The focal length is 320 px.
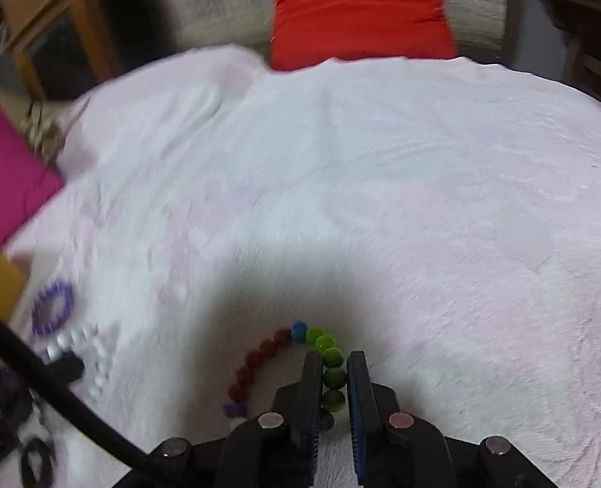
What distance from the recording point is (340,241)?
0.610 ft

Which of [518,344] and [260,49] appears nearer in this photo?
[518,344]

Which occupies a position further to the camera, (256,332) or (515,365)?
(256,332)

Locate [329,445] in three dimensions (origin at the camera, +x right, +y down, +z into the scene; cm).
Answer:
(1.1, 8.6, 11.5)

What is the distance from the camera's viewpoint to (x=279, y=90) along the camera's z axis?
0.428 m

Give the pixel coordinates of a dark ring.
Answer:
(37, 466)

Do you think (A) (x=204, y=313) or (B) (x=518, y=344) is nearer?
(B) (x=518, y=344)

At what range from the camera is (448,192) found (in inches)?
7.79

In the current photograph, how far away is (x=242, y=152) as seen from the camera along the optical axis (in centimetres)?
29.7

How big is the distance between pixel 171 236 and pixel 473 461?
23.3 cm

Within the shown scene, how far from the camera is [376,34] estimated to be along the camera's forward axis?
535 mm

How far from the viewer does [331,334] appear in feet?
0.492

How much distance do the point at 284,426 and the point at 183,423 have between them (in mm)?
94

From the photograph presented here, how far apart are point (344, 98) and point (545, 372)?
0.344 meters

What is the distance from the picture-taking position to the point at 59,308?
8.62 inches

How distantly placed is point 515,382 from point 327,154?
0.702 ft

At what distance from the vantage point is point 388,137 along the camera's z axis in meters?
0.261

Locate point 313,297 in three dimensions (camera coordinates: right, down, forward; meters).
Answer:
(0.007, 0.028, 0.166)

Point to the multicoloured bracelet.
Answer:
[253,362]
